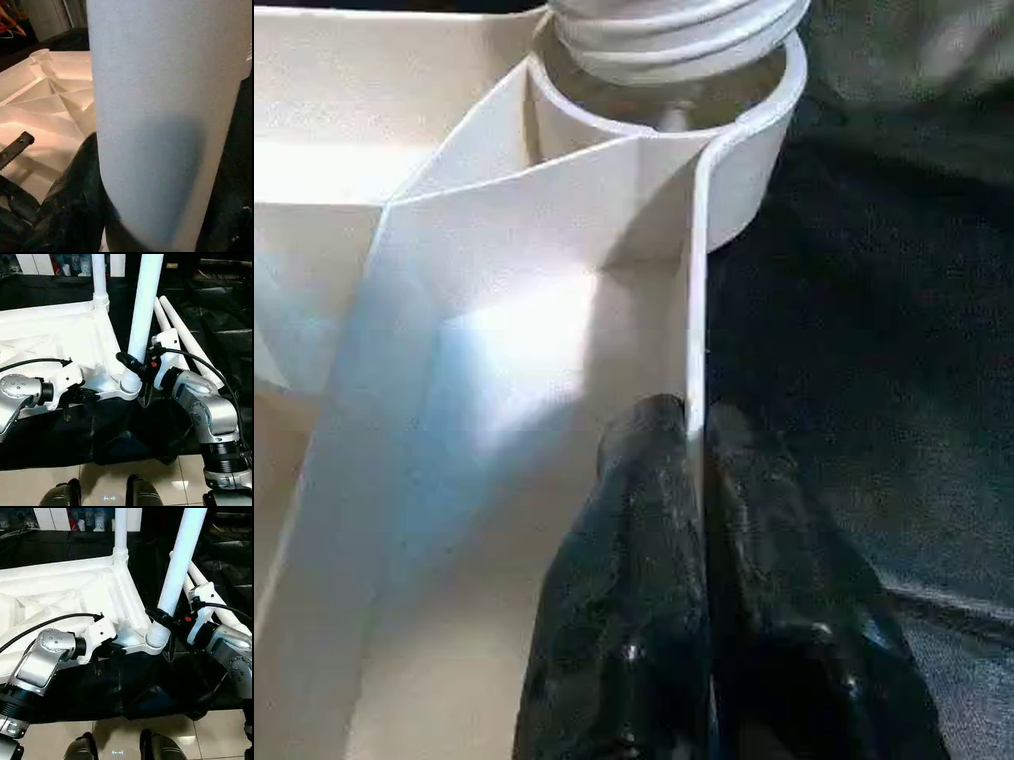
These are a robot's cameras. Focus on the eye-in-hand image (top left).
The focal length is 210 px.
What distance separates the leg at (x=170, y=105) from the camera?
~48 mm

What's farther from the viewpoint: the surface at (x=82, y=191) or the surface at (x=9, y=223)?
the surface at (x=9, y=223)

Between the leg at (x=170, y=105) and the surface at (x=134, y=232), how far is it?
~47 mm

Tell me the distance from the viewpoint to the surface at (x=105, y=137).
~62 mm

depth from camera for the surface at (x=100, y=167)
~71 mm

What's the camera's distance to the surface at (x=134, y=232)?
~70 mm

